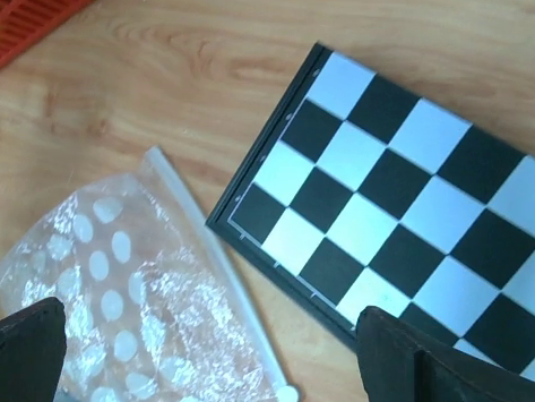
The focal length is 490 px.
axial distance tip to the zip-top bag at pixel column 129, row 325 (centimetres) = 15.6
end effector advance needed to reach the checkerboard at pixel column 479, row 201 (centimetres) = 12.6
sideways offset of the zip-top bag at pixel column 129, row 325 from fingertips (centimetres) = 8.8 to the left
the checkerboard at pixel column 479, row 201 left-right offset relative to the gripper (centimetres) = 15.4 to the right
